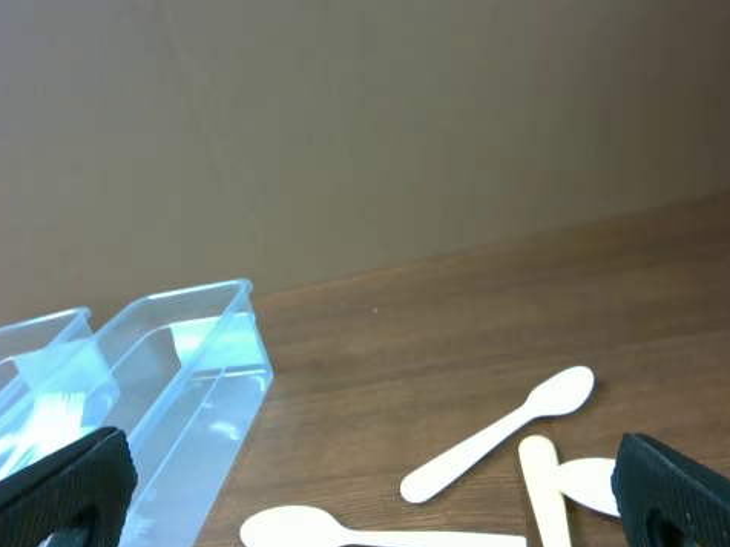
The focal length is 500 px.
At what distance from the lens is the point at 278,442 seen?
0.394 metres

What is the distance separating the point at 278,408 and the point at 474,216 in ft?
1.086

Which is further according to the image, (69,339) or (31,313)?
(31,313)

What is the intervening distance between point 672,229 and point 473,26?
1.006 ft

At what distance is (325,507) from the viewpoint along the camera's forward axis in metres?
0.324

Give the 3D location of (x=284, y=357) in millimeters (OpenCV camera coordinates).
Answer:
(-81, 86, 508)

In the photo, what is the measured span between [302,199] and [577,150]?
1.078 feet

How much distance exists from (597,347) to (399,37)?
14.58 inches

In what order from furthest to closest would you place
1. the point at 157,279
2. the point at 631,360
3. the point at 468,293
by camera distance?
the point at 157,279
the point at 468,293
the point at 631,360

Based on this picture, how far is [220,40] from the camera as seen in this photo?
1.766 feet

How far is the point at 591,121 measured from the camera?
555mm

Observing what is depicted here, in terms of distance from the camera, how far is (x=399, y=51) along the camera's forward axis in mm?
534

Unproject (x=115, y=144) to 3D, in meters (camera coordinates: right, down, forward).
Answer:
(-0.296, -0.153, 0.593)

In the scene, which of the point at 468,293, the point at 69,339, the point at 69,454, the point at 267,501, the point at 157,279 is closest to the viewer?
the point at 69,454

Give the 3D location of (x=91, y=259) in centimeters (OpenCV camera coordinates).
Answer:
(-36.2, -1.8, 66.1)

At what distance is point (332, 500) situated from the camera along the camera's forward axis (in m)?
0.327

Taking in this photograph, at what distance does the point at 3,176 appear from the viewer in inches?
24.33

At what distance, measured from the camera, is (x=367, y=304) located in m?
0.566

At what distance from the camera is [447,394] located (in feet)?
1.285

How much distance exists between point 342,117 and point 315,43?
82 millimetres

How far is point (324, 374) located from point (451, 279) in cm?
18.9

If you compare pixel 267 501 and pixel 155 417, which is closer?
pixel 155 417

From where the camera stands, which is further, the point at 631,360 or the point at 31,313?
the point at 31,313
